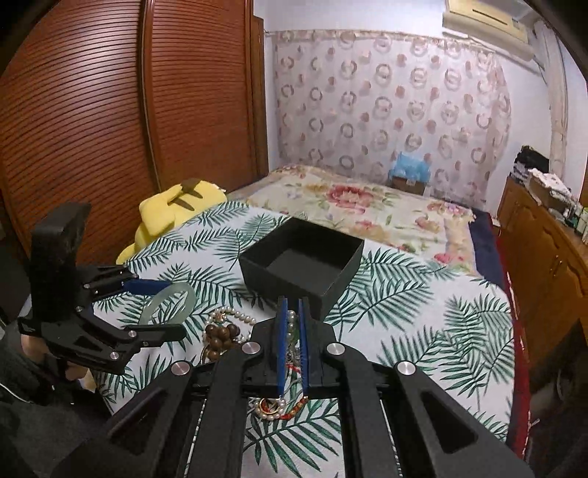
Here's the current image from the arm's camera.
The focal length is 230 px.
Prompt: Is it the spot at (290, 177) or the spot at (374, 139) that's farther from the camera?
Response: spot at (374, 139)

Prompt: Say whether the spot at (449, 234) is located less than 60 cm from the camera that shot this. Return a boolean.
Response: false

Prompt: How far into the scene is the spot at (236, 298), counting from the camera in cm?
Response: 31.0

